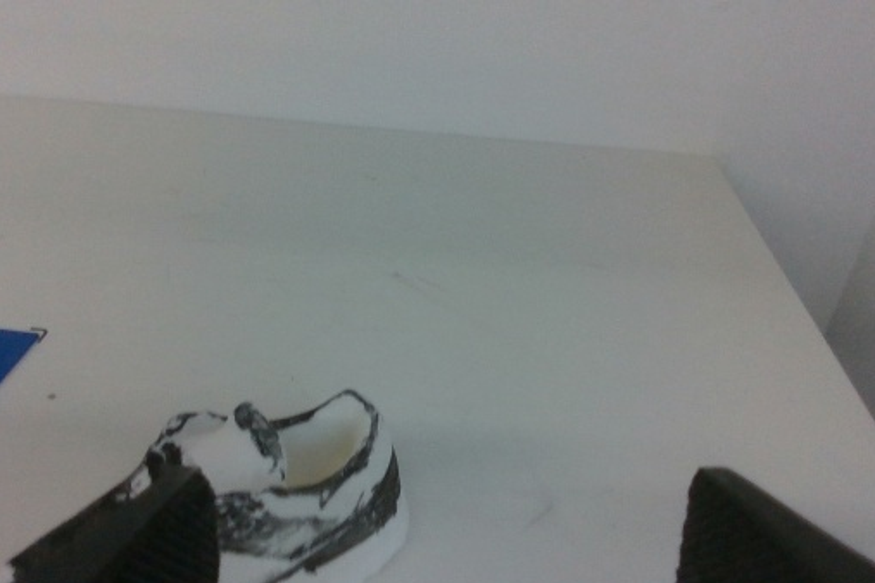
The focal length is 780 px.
the shoe located at (292, 492) distance from lens (m) = 0.23
the shoe located at (292, 492) side relative to gripper (left/right) = left
